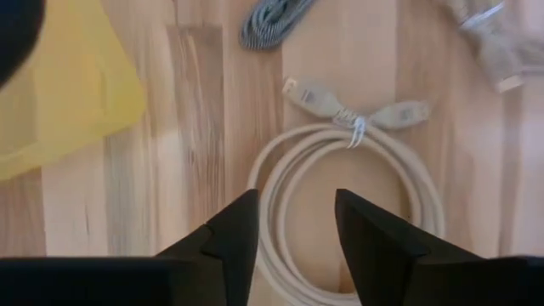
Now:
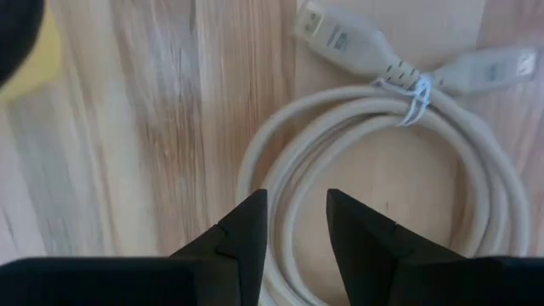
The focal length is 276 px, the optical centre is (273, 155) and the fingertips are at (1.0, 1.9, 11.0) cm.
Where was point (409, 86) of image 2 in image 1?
[351, 122]
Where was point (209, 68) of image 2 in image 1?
[230, 115]
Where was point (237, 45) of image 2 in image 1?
[247, 100]
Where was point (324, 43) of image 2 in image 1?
[299, 99]
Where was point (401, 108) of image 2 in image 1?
[348, 136]
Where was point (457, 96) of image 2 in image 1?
[386, 130]
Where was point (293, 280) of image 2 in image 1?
[292, 268]
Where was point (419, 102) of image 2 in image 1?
[358, 131]
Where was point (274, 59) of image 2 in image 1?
[270, 108]
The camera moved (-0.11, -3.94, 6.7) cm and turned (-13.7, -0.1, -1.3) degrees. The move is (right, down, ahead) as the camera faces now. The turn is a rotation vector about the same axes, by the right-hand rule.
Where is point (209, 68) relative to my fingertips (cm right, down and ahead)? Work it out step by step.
In image 1: (230, 115)
Lens distortion: small
Without the rotation = (230, 115) rotated by (13.7, 0.1, 1.3) degrees = (229, 43)
Disparity in y = 43 - 68 = -25 px
Pixels from centre = 43 - 155 = -112 px
Depth = (focal length · move down - pixels from centre · move ahead) / disparity = (276 · (-3.94) - (-112) · 6.7) / (-25) = (-1087.44 - (-750.4)) / (-25) = -337.04 / (-25) = 13.5 cm
Right of the camera = (x - centre x) · depth / focal length = (209 - 273) · 13.5 / 276 = -3.1 cm
Down from the camera = (y - centre y) · depth / focal length = (68 - 155) · 13.5 / 276 = -4.3 cm
Offset = (right, down, depth) - fingertips = (-3.1, -4.3, 13.5) - (1.0, 1.9, 11.0) = (-4.1, -6.2, 2.5) cm
Would closing now pinch that exact spot? no
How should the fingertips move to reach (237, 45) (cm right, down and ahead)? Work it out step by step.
In image 1: (247, 100)
Lens distortion: small
Without the rotation = (247, 100) rotated by (13.7, 0.1, 1.3) degrees = (248, 26)
Disparity in y = 26 - 45 = -19 px
Pixels from centre = 26 - 155 = -129 px
Depth = (focal length · move down - pixels from centre · move ahead) / disparity = (276 · (-3.94) - (-129) · 6.7) / (-19) = (-1087.44 - (-864.3)) / (-19) = -223.14 / (-19) = 11.7 cm
Right of the camera = (x - centre x) · depth / focal length = (237 - 273) · 11.7 / 276 = -1.5 cm
Down from the camera = (y - centre y) · depth / focal length = (45 - 155) · 11.7 / 276 = -4.7 cm
Offset = (right, down, depth) - fingertips = (-1.5, -4.7, 11.7) - (1.0, 1.9, 11.0) = (-2.5, -6.6, 0.7) cm
Would closing now pinch that exact spot? no
